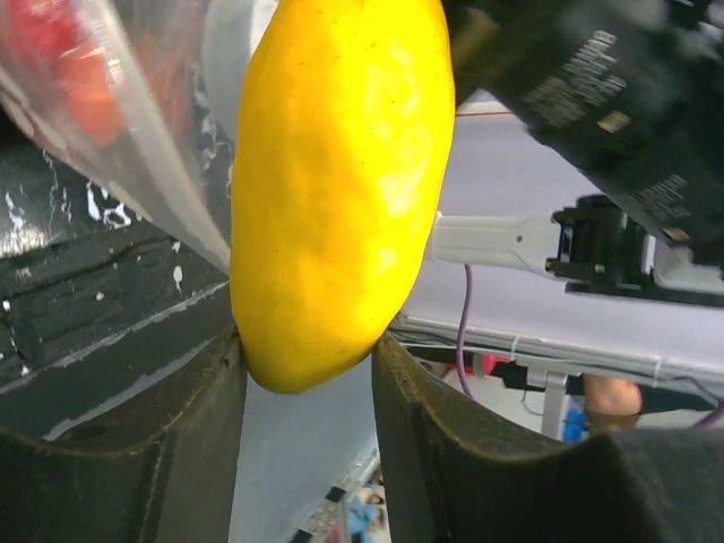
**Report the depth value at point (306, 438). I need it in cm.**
75.6 cm from the camera.

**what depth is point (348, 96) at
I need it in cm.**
Roughly 10.6 cm from the viewpoint.

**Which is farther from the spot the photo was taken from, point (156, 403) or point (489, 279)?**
Point (489, 279) is more distant.

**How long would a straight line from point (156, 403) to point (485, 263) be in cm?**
I'd say 45.8 cm.

